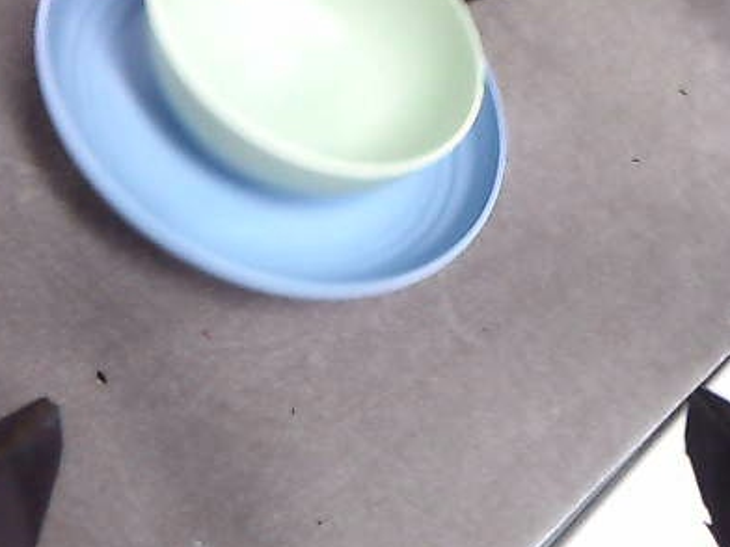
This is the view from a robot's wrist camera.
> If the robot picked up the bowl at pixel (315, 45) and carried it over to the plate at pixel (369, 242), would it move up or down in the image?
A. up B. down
B
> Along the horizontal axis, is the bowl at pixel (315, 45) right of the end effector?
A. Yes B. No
B
